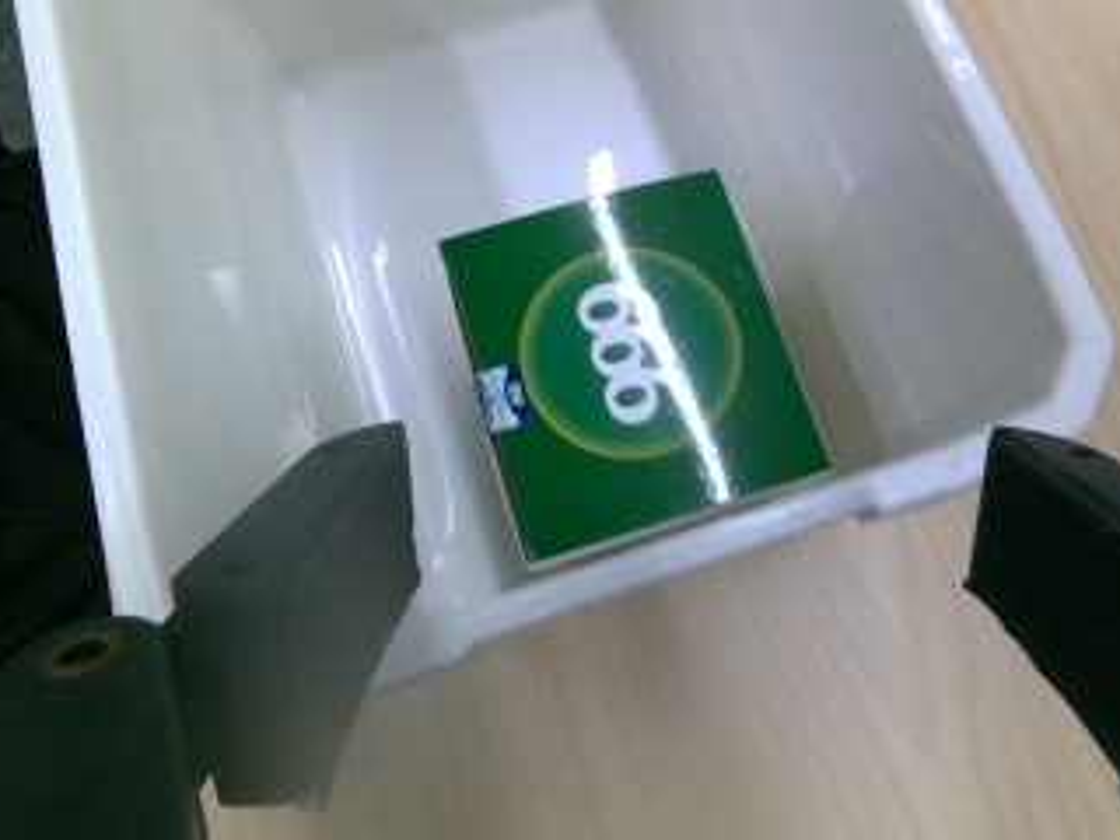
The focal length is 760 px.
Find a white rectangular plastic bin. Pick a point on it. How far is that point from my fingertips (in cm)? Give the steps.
Where the fingertips would meet: pixel (685, 463), depth: about 11.2 cm
White rectangular plastic bin: pixel (285, 138), depth: about 28.2 cm
Forward = object depth - fingertip depth = 28.2 - 11.2 = 17.0 cm
Right of the fingertips: about -13.5 cm
Down from the fingertips: about -11.1 cm
Total distance = sqrt(forward^2 + right^2 + down^2) = sqrt(17.0^2 + (-13.5)^2 + (-11.1)^2) = 24.4 cm
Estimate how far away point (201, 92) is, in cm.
22.2
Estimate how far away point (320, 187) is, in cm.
28.4
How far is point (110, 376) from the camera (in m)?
0.14
